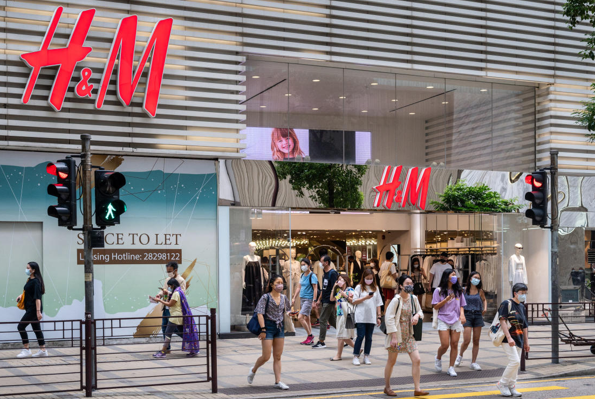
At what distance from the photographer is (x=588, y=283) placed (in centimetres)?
1949

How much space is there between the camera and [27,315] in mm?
13159

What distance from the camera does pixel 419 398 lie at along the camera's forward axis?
31.9 feet

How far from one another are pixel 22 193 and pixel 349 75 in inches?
319

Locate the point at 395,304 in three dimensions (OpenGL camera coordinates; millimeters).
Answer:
(1352, -1444, -10073)

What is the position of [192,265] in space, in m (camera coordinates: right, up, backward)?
(-2.25, -1.42, -15.83)

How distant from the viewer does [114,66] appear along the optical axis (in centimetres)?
1509

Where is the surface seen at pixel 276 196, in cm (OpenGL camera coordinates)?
(-47, 7, -1649)

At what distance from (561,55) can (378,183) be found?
21.2 ft

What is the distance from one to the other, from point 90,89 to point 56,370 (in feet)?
19.1

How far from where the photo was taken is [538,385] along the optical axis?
423 inches

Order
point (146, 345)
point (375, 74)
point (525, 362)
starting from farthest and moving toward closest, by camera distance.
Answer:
point (375, 74)
point (146, 345)
point (525, 362)

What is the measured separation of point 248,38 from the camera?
1628 cm

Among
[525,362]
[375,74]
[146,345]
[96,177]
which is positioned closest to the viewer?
[96,177]

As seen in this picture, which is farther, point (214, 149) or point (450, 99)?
point (450, 99)

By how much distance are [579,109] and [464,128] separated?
322cm

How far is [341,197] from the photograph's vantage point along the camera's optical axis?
17271 millimetres

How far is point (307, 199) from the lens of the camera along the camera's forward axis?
16.8m

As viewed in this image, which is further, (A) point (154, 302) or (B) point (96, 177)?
(A) point (154, 302)

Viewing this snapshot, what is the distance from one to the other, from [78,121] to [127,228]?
2.41 m

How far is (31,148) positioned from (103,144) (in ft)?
4.58

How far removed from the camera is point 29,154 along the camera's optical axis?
14685 millimetres

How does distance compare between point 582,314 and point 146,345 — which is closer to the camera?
point 146,345
